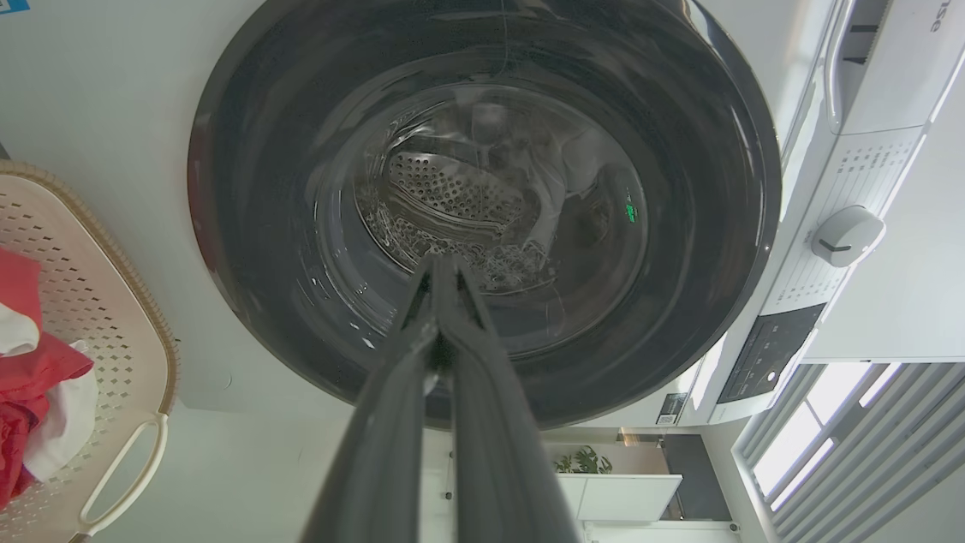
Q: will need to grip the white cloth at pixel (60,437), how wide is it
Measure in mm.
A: 45 mm
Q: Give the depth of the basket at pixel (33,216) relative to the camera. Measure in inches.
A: 13.1 in
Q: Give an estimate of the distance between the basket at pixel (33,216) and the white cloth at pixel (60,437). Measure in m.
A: 0.222 m
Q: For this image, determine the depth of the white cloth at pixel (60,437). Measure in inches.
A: 15.5 in
